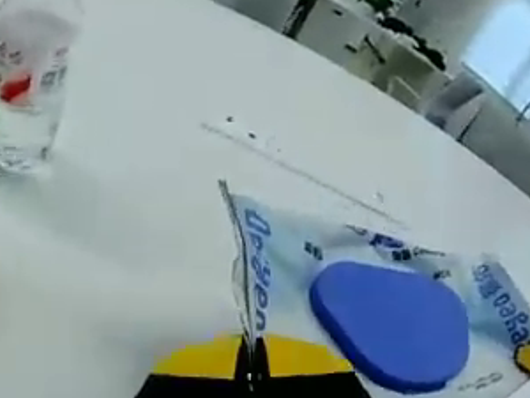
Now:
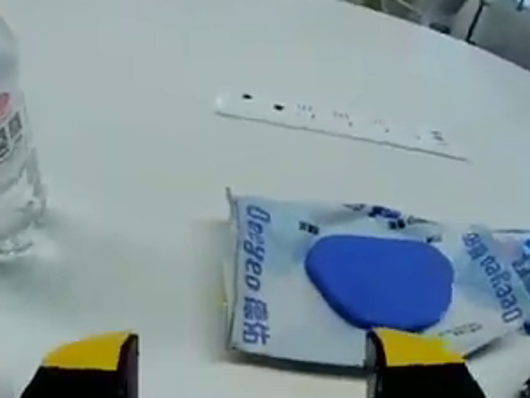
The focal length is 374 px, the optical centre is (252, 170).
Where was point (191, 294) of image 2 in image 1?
[141, 239]
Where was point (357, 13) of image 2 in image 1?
[360, 86]
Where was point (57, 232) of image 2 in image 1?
[56, 167]
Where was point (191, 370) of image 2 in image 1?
[124, 289]
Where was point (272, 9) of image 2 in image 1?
[284, 61]
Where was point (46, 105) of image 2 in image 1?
[71, 74]
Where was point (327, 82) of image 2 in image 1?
[301, 130]
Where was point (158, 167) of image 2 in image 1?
[144, 147]
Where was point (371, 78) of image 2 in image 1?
[342, 138]
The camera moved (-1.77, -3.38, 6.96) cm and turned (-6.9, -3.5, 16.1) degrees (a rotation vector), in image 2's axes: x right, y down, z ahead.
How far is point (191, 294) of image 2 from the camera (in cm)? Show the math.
Match in image 1: (141, 239)
Lens distortion: too large to triangulate
Estimated depth ≈ 20.4 cm
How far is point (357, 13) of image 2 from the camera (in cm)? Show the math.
Match in image 1: (360, 86)
Lens distortion: too large to triangulate
Estimated depth ≈ 77.6 cm
